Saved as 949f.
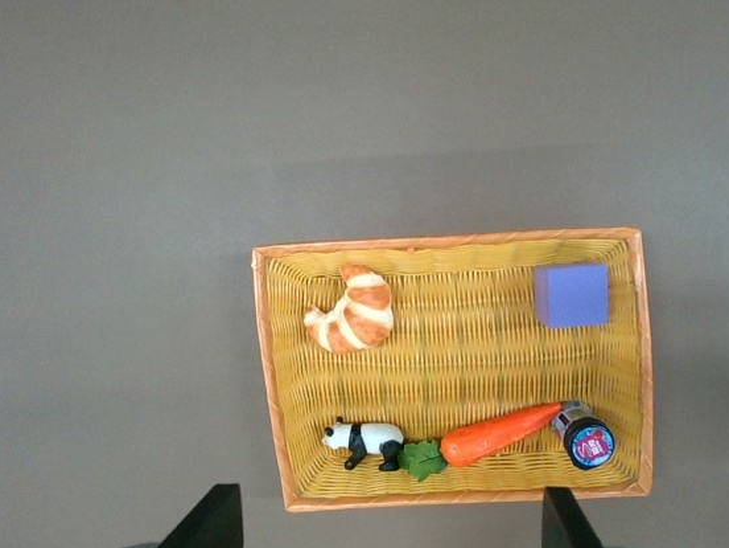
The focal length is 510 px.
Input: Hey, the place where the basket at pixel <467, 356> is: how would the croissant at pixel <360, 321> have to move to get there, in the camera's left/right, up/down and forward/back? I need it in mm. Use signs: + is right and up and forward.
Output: [117, -40, 54]
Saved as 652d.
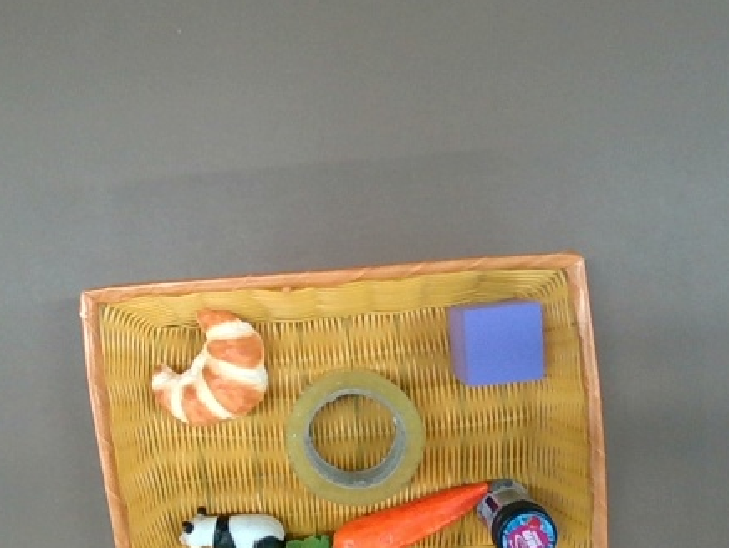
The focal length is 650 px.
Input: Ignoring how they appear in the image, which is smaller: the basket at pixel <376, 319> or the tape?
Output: tape
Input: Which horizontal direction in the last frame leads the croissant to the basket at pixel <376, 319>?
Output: right
